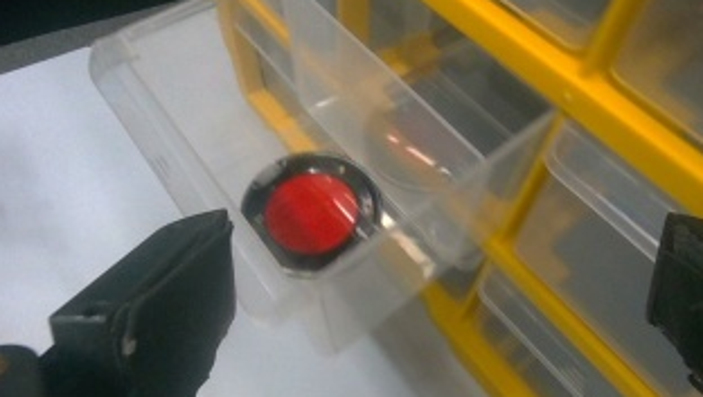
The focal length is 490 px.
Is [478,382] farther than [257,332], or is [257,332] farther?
[257,332]

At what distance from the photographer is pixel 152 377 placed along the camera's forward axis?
0.07 metres

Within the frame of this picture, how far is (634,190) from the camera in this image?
132mm

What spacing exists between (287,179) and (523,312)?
122 mm

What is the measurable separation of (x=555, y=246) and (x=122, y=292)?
0.519 ft

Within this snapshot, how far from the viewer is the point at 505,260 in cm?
20.8

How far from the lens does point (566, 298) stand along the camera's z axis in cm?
19.1

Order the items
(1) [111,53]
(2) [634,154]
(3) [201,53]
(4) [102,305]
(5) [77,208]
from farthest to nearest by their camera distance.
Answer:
1. (5) [77,208]
2. (3) [201,53]
3. (1) [111,53]
4. (2) [634,154]
5. (4) [102,305]

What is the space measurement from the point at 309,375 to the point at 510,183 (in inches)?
7.49

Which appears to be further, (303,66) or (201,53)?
(303,66)

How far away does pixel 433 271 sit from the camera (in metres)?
0.19

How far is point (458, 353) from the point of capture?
29.5 centimetres

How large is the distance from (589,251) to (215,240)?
13.6cm

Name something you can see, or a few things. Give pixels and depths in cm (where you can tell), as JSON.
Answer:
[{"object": "pulled-out clear plastic drawer", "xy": [185, 109]}, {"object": "glossy red round disc", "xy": [312, 213], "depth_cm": 21.7}]

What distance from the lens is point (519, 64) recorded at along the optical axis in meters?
0.15

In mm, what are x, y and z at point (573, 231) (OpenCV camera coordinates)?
(80, 12, 170)

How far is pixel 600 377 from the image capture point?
0.620 ft

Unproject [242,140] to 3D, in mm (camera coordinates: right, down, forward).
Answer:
(-84, -45, 391)
